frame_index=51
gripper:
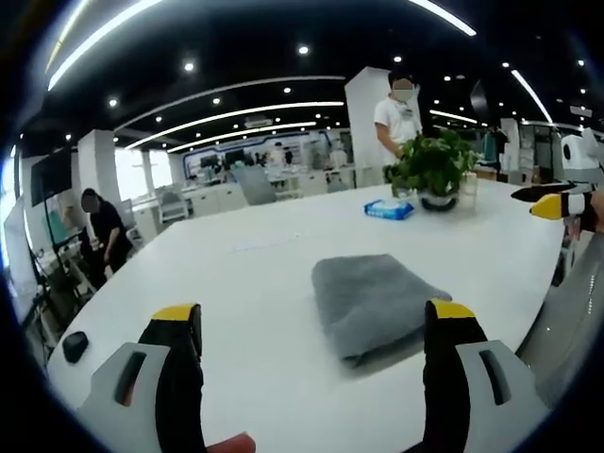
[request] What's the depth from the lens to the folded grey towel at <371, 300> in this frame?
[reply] approximately 0.250 m
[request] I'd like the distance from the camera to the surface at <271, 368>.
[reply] approximately 0.195 m
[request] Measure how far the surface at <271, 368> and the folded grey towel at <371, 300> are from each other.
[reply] approximately 0.161 m
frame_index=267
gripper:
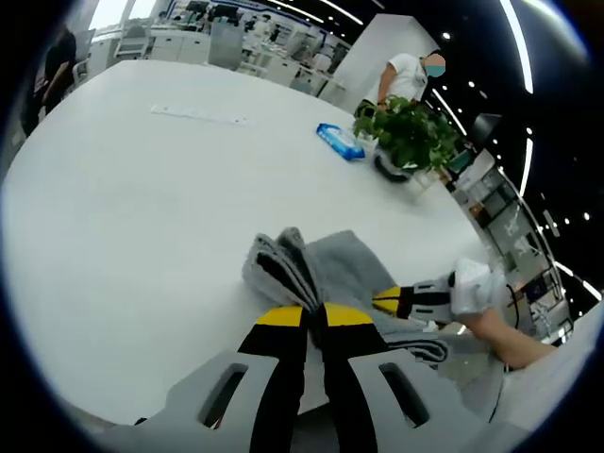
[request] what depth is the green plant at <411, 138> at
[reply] approximately 0.557 m
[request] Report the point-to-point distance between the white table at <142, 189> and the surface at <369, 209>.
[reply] approximately 0.475 m
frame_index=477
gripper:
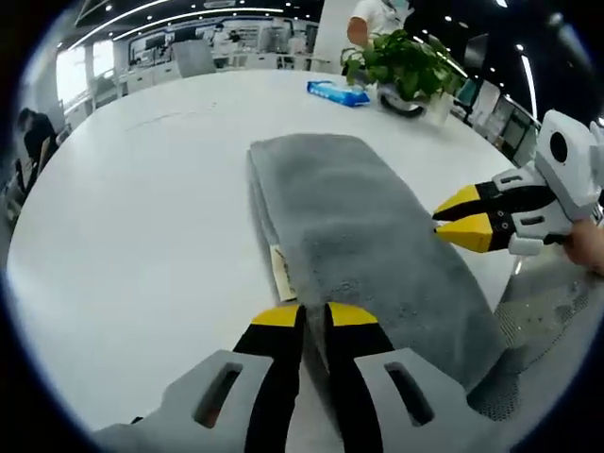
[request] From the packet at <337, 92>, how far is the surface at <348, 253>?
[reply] approximately 0.497 m
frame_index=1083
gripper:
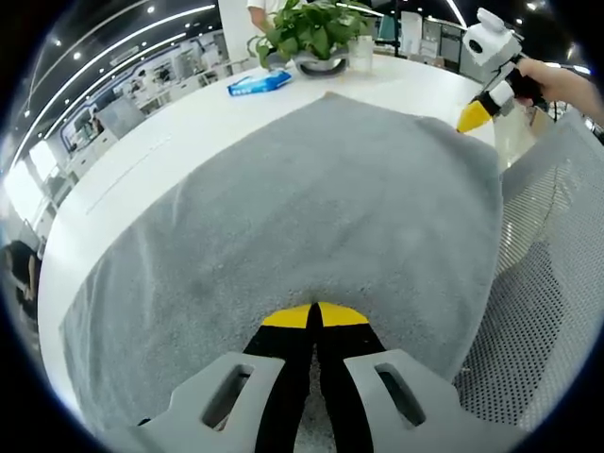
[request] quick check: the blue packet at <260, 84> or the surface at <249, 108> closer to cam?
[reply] the surface at <249, 108>
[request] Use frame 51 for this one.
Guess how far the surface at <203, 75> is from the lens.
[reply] approximately 2.542 m
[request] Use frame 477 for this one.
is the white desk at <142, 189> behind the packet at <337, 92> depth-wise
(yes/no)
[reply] no
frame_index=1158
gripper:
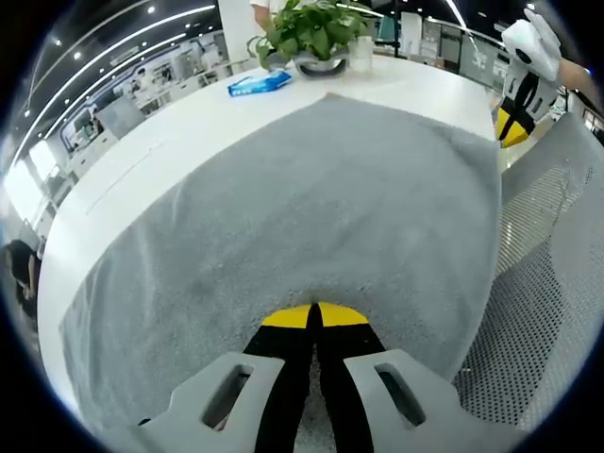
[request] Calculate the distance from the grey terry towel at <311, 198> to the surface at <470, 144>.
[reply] approximately 0.279 m
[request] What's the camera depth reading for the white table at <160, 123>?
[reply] approximately 0.479 m
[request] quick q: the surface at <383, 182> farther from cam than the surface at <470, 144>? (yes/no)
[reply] no
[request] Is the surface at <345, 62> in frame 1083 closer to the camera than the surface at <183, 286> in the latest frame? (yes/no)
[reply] no
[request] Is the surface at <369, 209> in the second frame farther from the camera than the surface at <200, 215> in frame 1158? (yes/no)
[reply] yes
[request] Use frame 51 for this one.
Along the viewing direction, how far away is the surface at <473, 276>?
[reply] approximately 0.279 m
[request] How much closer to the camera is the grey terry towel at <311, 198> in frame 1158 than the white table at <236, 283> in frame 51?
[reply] 0.216 m
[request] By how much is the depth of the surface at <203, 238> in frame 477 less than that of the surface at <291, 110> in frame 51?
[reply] 5.244 m
